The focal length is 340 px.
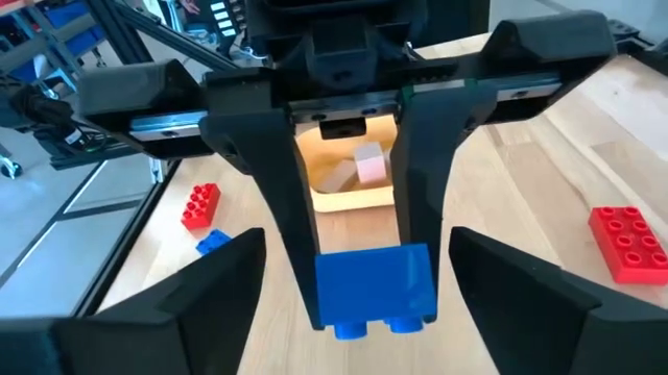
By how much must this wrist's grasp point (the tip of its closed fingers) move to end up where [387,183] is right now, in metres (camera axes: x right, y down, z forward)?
(0.050, -0.020, 0.261)

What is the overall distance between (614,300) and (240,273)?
0.251 ft

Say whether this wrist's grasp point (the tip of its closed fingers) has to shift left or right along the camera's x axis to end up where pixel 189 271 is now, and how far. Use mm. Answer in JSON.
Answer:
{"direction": "left", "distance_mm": 41}

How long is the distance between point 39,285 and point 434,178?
2.185 meters

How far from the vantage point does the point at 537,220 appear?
319mm

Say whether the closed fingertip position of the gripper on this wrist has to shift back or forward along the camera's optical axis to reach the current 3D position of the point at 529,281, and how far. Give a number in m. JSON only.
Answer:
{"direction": "back", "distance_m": 0.037}

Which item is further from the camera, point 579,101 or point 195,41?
point 195,41

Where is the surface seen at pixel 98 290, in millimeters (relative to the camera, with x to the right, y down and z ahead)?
(-263, 118, 377)

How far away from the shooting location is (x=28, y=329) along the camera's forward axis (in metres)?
0.033

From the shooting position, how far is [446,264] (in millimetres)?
308

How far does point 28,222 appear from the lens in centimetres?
207.4

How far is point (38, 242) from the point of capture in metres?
1.911

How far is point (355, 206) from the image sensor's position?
374 millimetres

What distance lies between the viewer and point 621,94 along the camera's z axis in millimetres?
427

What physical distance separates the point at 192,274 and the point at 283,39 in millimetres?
83

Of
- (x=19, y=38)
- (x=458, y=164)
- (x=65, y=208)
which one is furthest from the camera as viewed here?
(x=19, y=38)

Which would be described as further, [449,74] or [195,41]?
[195,41]

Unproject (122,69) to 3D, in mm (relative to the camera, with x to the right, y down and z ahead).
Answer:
(-69, -38, 110)

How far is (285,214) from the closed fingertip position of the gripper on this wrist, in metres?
0.029

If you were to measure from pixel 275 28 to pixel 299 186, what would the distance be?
0.179 ft

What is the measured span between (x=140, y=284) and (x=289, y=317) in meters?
0.191

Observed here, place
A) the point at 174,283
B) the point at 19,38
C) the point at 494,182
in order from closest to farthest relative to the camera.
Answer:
the point at 174,283 < the point at 494,182 < the point at 19,38

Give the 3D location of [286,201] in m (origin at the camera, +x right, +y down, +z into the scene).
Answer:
(-0.016, 0.006, 0.115)

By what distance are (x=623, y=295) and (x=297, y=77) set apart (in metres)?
0.110

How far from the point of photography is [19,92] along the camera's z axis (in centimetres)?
53.6

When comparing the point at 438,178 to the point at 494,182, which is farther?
the point at 494,182

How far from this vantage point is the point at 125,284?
38.2 centimetres
